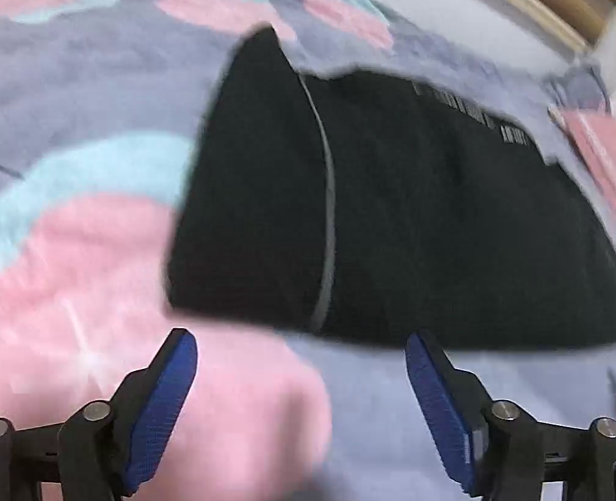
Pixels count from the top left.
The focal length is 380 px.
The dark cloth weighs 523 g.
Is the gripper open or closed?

The gripper is open, with its fingers apart.

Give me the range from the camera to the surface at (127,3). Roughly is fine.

431 millimetres

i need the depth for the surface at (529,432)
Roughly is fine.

65 millimetres

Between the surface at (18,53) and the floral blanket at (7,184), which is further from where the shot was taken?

the surface at (18,53)

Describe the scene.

A dark piece of cloth with a pale stripe lies on a soft blanket patterned in pink, turquoise and grayish purple. Two black gripper fingers with blue inner pads reach in from the bottom of the view. The picture is somewhat blurry.

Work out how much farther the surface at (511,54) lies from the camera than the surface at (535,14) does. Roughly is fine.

135 millimetres

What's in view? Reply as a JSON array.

["dark folded cloth", "patterned blanket", "two gripper fingers"]

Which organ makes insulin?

The pancreas

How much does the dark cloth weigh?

523 g

